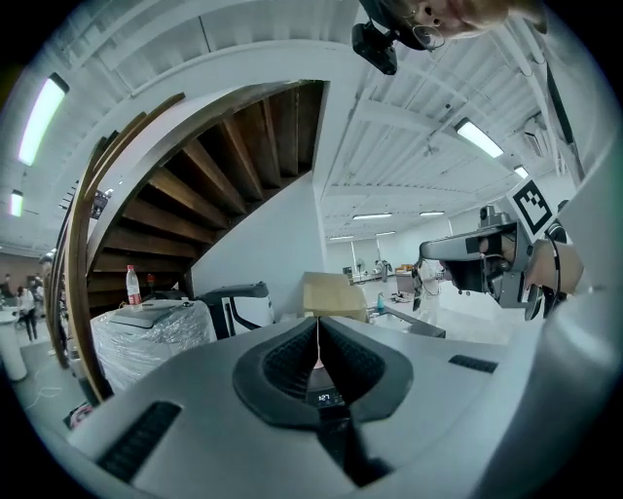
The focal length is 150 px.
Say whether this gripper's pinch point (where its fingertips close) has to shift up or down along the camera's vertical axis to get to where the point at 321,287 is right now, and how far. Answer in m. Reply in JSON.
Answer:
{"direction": "down", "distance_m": 0.308}

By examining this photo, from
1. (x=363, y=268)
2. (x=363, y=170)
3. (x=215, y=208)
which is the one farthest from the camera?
(x=363, y=268)

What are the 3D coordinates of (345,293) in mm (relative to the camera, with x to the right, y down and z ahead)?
(292, 419, 1250)

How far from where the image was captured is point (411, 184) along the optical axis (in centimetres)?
274.9

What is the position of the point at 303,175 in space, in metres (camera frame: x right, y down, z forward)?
(-0.120, -0.946, 1.841)

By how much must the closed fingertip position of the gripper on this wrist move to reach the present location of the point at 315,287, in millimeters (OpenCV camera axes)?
(24, 314, 1163)

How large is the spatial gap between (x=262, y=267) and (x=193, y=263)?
3.003ft

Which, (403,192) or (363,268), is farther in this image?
(363,268)

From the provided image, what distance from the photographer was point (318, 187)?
2.135 metres

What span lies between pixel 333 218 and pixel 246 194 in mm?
3340

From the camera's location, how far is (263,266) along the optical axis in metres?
1.716

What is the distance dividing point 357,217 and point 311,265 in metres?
2.573

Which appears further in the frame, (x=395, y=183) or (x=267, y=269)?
(x=395, y=183)

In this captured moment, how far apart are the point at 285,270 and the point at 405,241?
19.636 ft

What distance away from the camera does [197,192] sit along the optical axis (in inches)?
38.99

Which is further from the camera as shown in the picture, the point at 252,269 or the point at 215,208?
the point at 252,269

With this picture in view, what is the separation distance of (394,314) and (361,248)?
4491 millimetres

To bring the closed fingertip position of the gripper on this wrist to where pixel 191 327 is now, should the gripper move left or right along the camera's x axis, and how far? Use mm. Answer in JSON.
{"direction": "left", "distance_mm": 586}

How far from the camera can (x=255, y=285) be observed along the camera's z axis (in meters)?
1.364

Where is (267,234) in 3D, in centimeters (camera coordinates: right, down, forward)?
(-55.3, -15.2, 175.1)

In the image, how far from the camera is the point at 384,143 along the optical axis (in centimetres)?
155.8

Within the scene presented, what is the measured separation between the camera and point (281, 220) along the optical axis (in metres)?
1.799

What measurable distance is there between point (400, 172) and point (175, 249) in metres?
3.443

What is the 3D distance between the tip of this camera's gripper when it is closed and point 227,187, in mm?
1405

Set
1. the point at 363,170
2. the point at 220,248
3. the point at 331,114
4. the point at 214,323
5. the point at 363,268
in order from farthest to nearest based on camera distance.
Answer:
1. the point at 363,268
2. the point at 363,170
3. the point at 220,248
4. the point at 214,323
5. the point at 331,114

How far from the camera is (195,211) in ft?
3.294

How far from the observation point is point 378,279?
5606 mm
